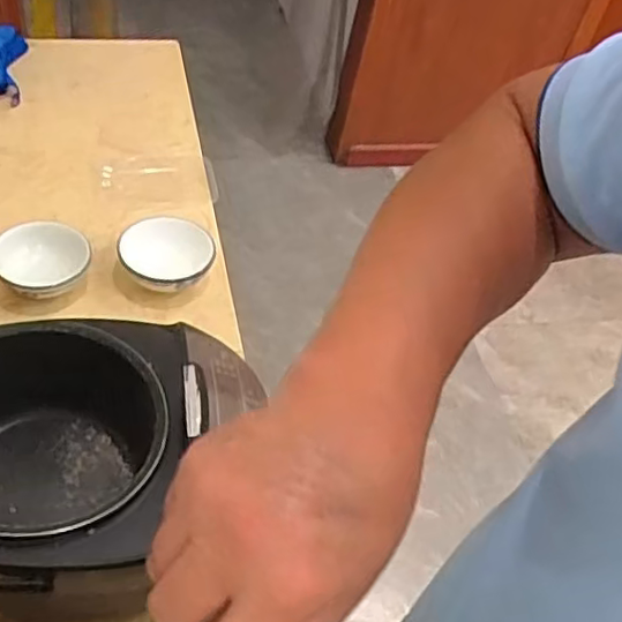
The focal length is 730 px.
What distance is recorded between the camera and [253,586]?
0.244 meters

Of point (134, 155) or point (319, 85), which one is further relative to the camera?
point (319, 85)

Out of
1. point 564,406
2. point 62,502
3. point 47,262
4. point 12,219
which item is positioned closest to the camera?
point 62,502

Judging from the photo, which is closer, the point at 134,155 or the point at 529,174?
the point at 529,174

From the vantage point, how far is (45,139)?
3.525 feet

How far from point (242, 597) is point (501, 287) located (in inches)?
8.68

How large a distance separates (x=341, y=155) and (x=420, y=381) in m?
2.477

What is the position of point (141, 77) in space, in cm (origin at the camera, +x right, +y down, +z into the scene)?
(-29.1, -39.6, 123.2)

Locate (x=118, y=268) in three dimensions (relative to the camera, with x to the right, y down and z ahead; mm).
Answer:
(-242, -53, 889)

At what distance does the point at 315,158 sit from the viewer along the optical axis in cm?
286.5

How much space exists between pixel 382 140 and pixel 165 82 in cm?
162.2

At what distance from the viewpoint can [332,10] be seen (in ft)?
7.842

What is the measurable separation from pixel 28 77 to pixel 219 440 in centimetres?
110.2

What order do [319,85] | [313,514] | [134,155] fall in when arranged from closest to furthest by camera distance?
1. [313,514]
2. [134,155]
3. [319,85]

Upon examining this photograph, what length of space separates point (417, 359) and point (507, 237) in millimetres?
102

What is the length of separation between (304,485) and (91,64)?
1.184 metres

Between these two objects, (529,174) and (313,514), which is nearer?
(313,514)

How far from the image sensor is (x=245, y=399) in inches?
22.99

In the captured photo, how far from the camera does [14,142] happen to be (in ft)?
3.448

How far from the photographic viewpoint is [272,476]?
0.848 feet

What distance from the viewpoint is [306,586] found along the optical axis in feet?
0.805

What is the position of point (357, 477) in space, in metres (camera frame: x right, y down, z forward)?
(0.016, 0.061, 0.269)

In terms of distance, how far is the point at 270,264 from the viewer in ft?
7.587
